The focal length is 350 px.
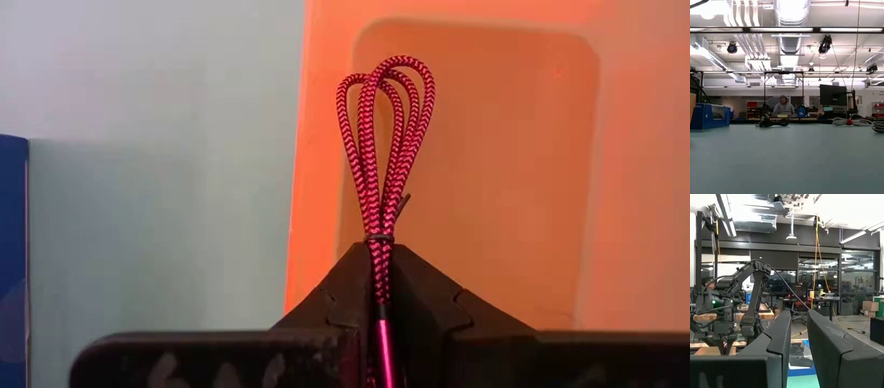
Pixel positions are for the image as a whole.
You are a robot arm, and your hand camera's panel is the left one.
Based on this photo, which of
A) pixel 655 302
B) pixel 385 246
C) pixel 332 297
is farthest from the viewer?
pixel 655 302

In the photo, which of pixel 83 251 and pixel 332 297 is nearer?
pixel 332 297

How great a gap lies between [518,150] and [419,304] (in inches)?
4.97

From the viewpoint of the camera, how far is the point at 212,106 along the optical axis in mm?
171

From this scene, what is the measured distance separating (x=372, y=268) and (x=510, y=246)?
10.6 cm

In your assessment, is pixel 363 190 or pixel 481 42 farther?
pixel 481 42

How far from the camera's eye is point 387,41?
168mm

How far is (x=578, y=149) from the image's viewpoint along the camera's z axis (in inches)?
6.59

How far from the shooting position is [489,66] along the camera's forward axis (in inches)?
6.61

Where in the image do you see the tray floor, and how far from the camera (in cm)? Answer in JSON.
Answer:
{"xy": [507, 162], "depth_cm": 16.7}

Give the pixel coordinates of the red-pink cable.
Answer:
[384,118]

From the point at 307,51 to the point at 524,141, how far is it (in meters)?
0.11

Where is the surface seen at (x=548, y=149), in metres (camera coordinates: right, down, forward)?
(0.097, -0.023, 0.167)

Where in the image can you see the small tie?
(379, 236)

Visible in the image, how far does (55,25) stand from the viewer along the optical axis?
6.74 inches

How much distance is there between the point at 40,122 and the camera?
171mm

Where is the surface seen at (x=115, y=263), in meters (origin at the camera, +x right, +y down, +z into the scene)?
(-0.114, 0.033, 0.170)

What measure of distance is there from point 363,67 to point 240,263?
0.368 feet

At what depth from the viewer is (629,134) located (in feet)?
0.55

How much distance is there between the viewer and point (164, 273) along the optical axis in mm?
170
